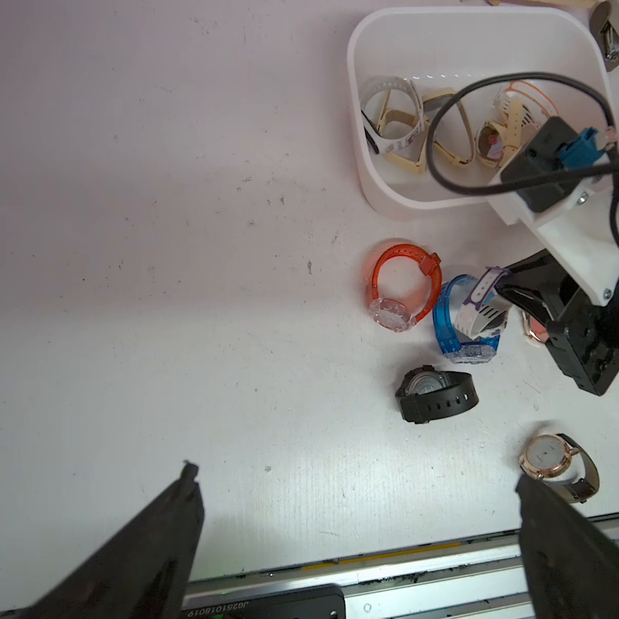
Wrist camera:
Along the gripper's pointing direction, how far is the fingertip plane from the storage box located at x=359, y=135? Around 23.8 centimetres forward.
Where is the storage box located at x=359, y=135 left-right relative to the gripper fingers, and how far? Best guess: 0.4 centimetres right.
